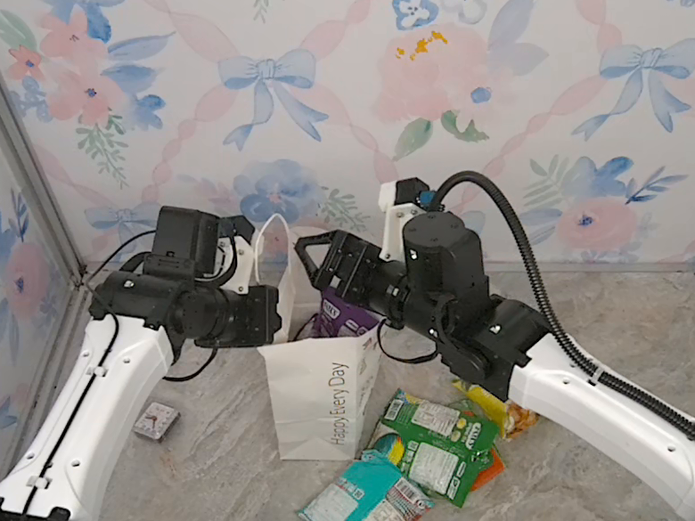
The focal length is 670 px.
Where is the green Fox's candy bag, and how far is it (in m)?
(444, 446), 0.946 m
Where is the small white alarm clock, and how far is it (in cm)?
(159, 419), 99.8 cm
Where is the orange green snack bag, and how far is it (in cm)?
(497, 468), 95.1 cm
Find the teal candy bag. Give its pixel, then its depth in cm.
(371, 510), 89.7 cm
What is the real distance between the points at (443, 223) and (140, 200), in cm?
73.0
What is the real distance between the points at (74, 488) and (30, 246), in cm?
80.8
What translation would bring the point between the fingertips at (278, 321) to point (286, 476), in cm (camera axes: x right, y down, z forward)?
-0.4, 22.3, 13.6
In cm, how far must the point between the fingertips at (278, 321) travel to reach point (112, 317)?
29.8
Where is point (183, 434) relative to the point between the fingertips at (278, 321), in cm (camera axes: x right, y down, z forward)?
-16.6, 16.8, 18.3
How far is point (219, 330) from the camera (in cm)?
69.5
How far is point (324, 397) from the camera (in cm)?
84.9
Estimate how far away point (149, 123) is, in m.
1.039
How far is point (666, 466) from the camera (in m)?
0.500
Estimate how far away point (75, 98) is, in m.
1.003
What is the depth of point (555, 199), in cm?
116.1
